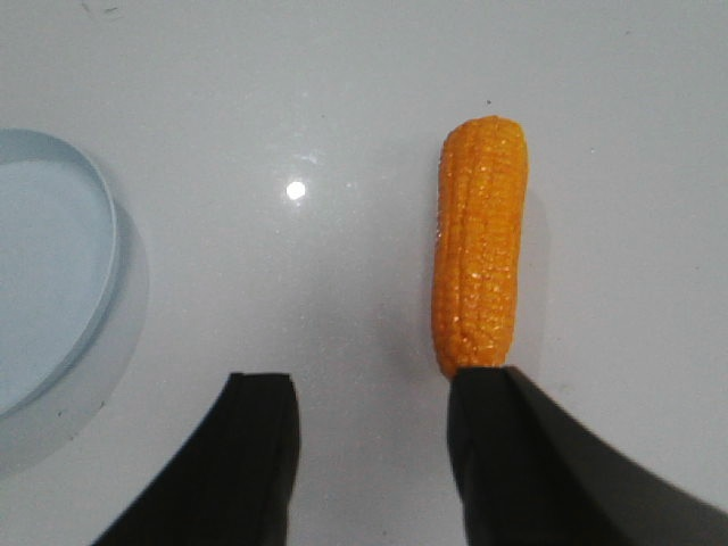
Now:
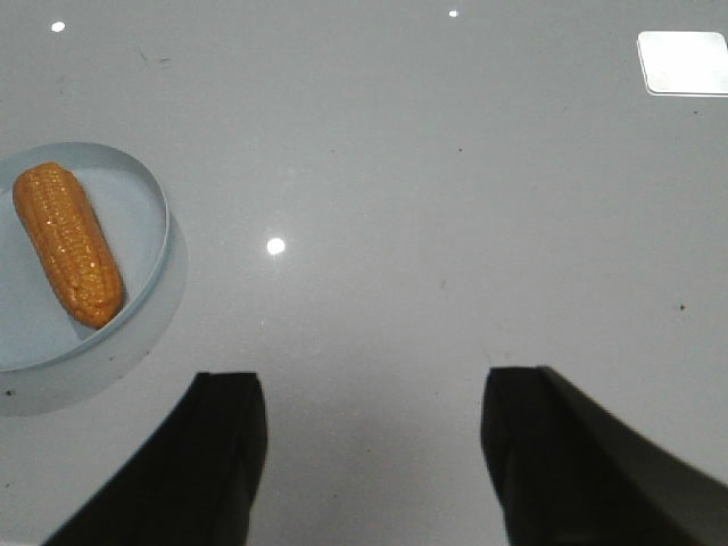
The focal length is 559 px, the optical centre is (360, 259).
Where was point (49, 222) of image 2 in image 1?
out of view
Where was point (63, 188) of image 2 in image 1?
out of view
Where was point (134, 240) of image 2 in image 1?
[82, 253]
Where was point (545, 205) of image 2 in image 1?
[610, 175]
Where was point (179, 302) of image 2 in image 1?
[140, 333]
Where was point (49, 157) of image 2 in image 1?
out of view
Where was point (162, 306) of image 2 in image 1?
[119, 340]
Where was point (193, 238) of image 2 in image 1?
[155, 246]
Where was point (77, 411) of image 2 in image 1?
[23, 484]
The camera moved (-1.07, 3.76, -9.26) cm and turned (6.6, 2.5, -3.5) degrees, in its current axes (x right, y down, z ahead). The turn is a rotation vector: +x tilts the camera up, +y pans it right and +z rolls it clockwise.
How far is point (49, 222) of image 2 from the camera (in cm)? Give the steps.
In image 1: out of view, so can't triangulate
Estimated depth ≈ 37.5 cm
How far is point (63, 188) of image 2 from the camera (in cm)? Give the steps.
In image 1: out of view, so can't triangulate
Estimated depth ≈ 39.2 cm
